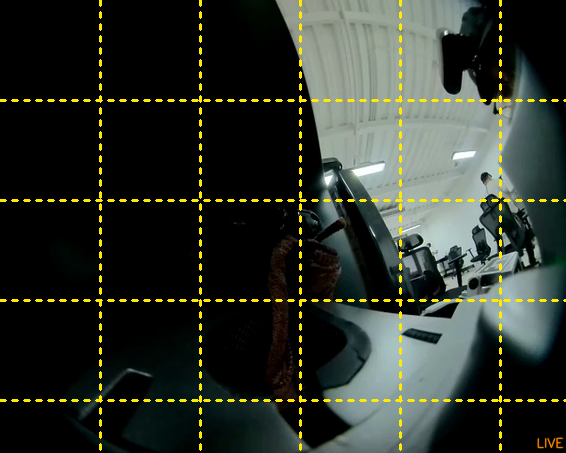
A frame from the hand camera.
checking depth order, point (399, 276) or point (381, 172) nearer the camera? point (399, 276)
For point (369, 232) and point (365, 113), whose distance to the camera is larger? point (365, 113)
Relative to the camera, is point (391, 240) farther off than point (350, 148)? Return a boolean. False
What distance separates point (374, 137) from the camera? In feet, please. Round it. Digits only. 6
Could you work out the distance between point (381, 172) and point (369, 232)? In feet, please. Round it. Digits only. 10
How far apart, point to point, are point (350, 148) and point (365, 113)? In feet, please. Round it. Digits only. 2
